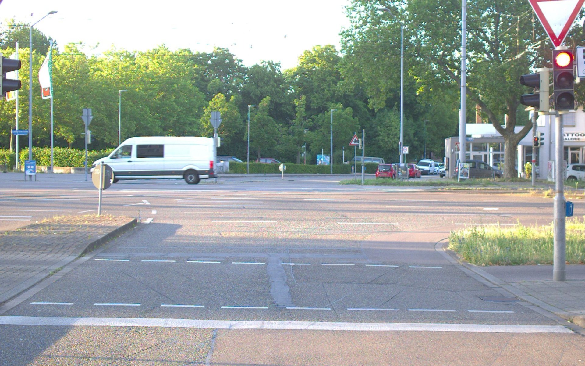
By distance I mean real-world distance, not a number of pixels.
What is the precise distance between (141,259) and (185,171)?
1574 inches

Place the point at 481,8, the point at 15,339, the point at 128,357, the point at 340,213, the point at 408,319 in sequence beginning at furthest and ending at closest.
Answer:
1. the point at 481,8
2. the point at 340,213
3. the point at 408,319
4. the point at 15,339
5. the point at 128,357

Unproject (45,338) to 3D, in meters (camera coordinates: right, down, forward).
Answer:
(-2.18, 1.40, 9.27)

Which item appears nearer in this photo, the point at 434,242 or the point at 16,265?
the point at 16,265

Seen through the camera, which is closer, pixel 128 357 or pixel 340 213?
pixel 128 357

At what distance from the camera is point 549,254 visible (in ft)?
56.3

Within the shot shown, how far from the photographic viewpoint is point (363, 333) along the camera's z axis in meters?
9.90

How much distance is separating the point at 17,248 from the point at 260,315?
705 centimetres

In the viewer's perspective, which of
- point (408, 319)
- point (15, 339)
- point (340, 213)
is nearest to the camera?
point (15, 339)

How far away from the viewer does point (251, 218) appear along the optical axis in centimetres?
2635

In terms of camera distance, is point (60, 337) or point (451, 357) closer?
point (451, 357)

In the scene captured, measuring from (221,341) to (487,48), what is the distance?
61.7 metres

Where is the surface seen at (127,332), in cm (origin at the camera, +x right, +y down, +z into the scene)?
(-151, 140, 964)

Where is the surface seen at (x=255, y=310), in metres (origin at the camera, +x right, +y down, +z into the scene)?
(-0.38, 1.40, 11.25)

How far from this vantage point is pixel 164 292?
1246 cm

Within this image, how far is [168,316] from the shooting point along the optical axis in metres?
10.6

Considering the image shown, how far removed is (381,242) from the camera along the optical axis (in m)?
20.5

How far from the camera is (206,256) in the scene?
16758 mm

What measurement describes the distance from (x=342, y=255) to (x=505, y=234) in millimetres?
5258

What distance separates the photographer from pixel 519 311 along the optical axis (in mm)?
11814

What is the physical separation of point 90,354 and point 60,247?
8.58 meters

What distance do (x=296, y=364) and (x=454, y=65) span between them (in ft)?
208

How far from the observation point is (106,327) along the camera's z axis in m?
9.86
